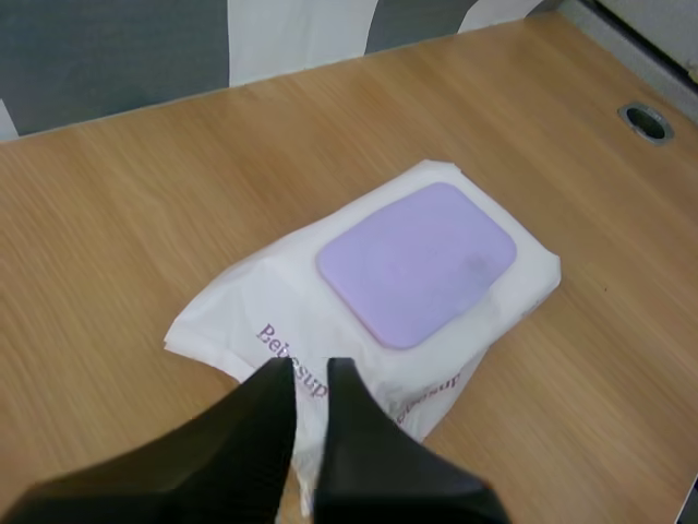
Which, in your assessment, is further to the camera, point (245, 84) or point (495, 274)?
point (245, 84)

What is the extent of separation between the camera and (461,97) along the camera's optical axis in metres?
0.451

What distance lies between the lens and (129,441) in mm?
219

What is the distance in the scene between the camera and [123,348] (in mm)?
240

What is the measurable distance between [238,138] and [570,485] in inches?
13.50

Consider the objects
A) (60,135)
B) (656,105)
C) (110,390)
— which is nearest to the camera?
(110,390)

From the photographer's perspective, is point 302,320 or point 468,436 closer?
point 302,320

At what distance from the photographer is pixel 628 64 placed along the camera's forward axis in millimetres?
615

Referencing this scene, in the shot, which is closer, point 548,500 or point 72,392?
point 72,392

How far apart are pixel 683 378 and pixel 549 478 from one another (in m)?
0.162

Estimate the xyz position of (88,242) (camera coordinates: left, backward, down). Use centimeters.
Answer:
(16.8, -26.4, -1.1)

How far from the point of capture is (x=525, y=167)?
16.59 inches

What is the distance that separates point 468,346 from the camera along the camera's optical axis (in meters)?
0.217

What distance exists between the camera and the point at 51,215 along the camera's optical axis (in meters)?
0.266

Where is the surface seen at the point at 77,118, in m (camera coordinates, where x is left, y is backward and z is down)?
(0.196, -0.296, -0.101)

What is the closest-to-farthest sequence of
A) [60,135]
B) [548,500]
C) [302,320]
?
[302,320] → [548,500] → [60,135]

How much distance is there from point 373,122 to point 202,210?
180 mm

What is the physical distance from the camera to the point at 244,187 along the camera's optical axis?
316 millimetres

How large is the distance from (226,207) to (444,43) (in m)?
0.353

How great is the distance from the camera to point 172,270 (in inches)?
10.63

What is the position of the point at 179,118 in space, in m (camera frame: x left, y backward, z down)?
(0.140, -0.332, -0.112)

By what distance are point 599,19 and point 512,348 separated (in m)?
0.586

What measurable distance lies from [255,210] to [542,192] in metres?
0.274
